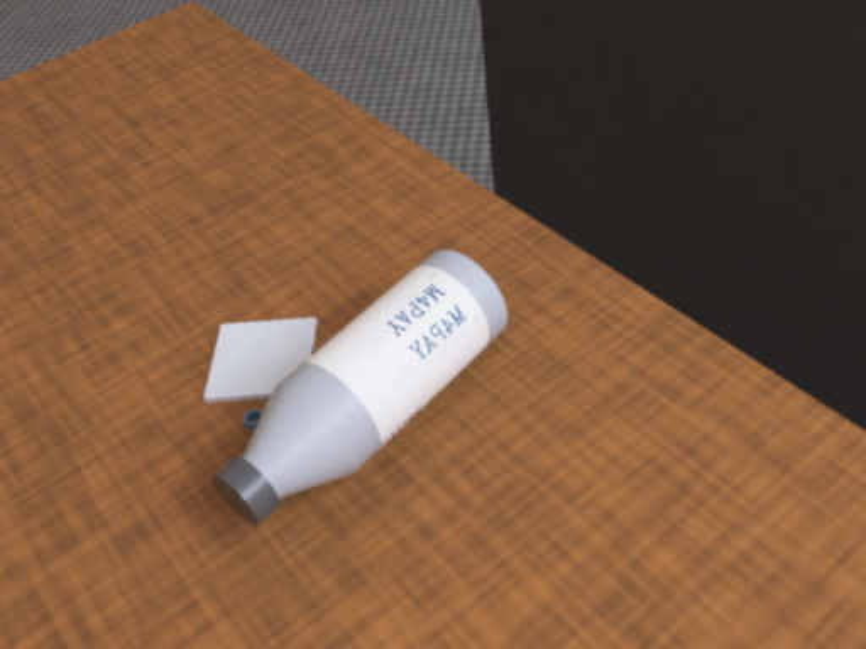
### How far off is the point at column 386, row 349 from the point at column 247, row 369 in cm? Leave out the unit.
10

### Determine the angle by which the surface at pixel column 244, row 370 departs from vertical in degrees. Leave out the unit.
90

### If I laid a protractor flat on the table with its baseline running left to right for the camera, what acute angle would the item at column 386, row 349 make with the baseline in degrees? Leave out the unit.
49

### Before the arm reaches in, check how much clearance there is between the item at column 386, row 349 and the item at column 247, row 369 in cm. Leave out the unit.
2

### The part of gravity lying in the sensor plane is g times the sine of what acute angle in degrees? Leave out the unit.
45

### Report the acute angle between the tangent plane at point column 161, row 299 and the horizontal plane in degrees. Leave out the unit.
0

